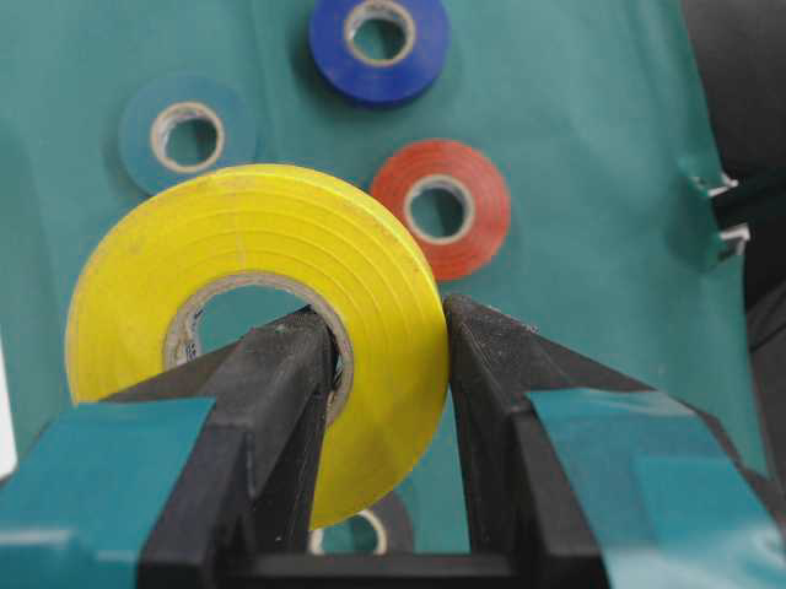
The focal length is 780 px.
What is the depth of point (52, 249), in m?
0.425
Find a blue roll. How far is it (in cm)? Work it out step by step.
Pixel: (375, 82)
Endpoints: (312, 52), (446, 52)
Size in pixels = 446 − 312 = 134 px
Physical size ≈ 7.3 cm
Distance from the camera = focal length × physical size / size in pixels = 780 × 7.3 / 134 = 42.5 cm
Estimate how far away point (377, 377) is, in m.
0.150
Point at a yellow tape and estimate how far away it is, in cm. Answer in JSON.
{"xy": [296, 223], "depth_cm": 14.1}
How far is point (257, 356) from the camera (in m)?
0.119
